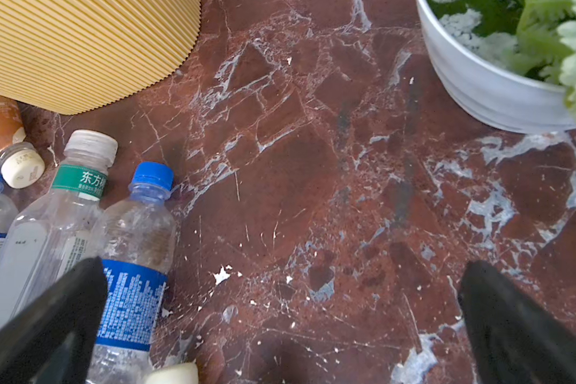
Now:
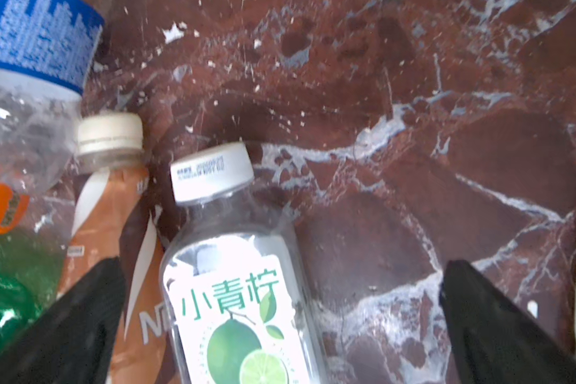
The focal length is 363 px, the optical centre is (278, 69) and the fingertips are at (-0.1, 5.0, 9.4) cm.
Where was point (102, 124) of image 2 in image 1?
[165, 378]
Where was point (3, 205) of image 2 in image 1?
out of view
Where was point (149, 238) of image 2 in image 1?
out of view
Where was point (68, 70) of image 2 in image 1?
[138, 332]
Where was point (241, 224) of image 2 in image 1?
out of view
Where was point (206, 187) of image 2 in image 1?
out of view
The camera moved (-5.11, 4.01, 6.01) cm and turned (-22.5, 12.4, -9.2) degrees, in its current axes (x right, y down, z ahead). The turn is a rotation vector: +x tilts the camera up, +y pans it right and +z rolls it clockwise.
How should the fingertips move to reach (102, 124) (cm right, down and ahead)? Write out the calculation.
In image 1: (165, 378)
Lens distortion: small, but non-square pixels can throw off triangulation
Depth by eye ≈ 18.7 cm
Right of the camera ≈ -9.1 cm
Down from the camera ≈ 2.6 cm
From the fingertips = (right, down, depth) − fingertips = (-9.1, 2.6, 18.7) − (-0.1, 5.0, 9.4) = (-9.0, -2.4, 9.3) cm
Between the fingers? no
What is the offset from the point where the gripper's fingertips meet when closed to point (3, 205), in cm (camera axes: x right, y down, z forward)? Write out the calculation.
In image 1: out of view, so can't triangulate
Depth by eye ≈ 18.3 cm
Right of the camera ≈ -13.9 cm
Down from the camera ≈ 6.4 cm
From the fingertips = (right, down, depth) − fingertips = (-13.9, 6.4, 18.3) − (-0.1, 5.0, 9.4) = (-13.8, 1.4, 8.9) cm
Between the fingers? no
